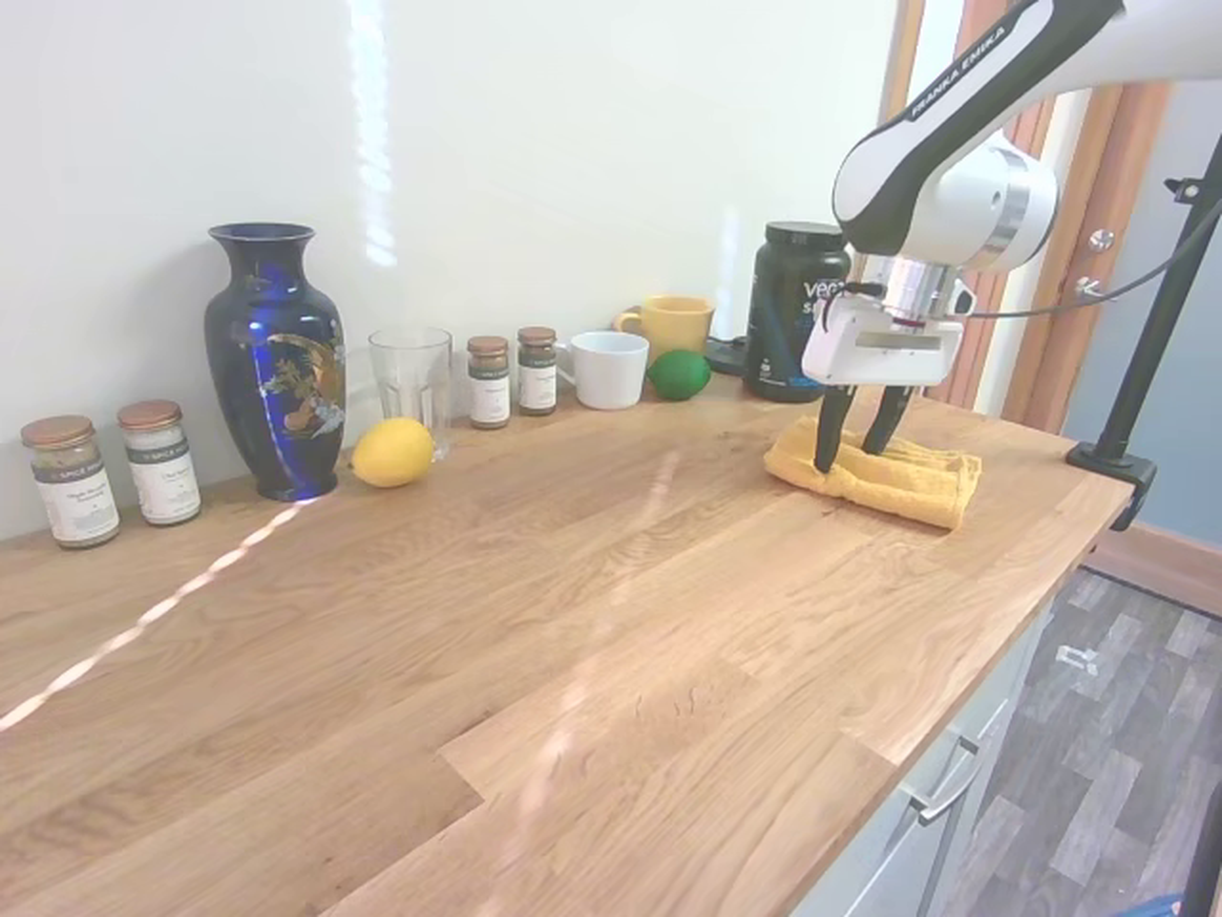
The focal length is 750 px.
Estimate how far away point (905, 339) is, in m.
0.744
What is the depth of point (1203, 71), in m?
0.429
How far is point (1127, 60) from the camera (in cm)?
43.3
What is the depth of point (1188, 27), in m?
0.408
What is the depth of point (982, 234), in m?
0.587
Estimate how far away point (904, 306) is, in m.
0.699
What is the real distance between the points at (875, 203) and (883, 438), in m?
0.299
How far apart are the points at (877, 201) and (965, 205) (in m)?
0.068
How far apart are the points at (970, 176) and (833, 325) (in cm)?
16.6
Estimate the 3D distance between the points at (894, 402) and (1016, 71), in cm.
37.2
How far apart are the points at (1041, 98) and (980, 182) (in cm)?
10.2
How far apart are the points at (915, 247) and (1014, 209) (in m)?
0.076
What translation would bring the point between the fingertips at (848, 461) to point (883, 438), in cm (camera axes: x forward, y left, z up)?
-0.2, -3.6, 2.5
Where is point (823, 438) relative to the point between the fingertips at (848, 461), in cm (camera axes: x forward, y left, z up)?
-2.8, 3.5, 2.4
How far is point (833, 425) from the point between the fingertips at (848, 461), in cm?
6.4
